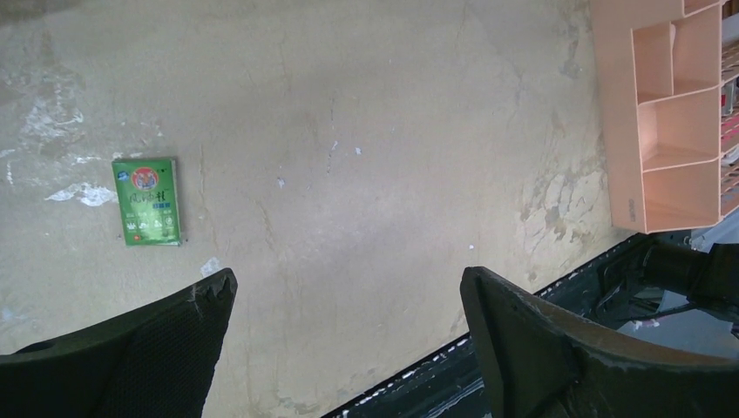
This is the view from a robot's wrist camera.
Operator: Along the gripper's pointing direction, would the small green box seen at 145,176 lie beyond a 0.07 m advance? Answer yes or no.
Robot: Yes
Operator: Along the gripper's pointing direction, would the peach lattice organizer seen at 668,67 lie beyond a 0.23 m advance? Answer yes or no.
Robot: Yes
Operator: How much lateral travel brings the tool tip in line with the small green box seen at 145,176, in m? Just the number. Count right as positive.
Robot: -0.142
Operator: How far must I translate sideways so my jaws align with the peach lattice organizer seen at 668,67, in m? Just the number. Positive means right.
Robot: 0.320
